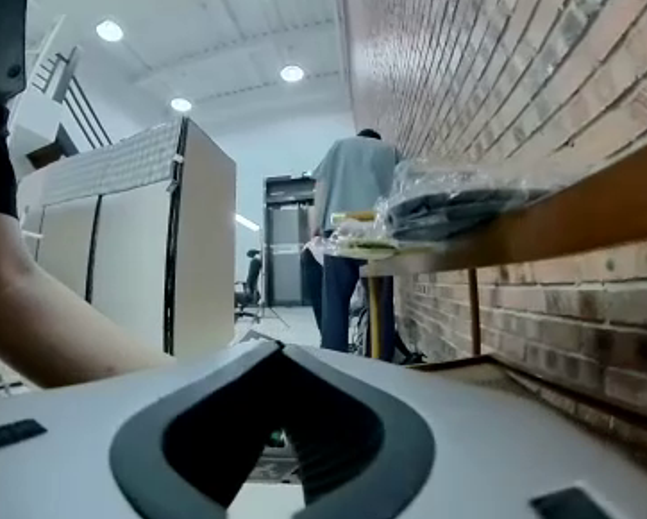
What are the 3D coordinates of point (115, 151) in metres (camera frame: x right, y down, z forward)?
(-1.661, -0.820, 1.653)

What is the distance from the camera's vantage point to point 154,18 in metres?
3.240

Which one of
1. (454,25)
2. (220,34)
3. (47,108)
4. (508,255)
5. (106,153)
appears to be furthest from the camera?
(220,34)

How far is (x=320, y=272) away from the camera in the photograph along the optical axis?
2.194 meters

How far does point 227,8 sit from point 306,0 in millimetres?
1540

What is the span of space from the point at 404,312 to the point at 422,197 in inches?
83.35

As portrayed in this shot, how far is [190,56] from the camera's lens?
448.1 centimetres

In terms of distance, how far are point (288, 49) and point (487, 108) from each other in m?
6.011

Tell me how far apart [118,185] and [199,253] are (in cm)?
83.9

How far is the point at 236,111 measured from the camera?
6122 millimetres

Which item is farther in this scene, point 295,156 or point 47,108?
point 295,156

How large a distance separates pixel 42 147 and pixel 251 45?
4.465 meters

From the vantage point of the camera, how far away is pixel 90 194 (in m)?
1.674

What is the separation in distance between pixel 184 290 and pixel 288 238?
4.448 m

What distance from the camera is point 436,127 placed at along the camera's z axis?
3.182 ft

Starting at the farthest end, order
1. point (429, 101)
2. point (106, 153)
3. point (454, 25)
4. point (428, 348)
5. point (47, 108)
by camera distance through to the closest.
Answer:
point (47, 108)
point (106, 153)
point (428, 348)
point (429, 101)
point (454, 25)

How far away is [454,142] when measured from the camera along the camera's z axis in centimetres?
84.0

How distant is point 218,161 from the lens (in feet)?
6.625

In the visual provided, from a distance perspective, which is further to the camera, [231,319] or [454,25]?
[231,319]

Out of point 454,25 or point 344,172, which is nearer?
point 454,25

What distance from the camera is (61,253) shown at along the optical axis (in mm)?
1681

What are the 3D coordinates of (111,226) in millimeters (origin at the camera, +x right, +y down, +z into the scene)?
(-1538, -191, 1606)

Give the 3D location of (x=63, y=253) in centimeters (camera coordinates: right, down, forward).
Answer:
(-216.5, 4.3, 167.6)
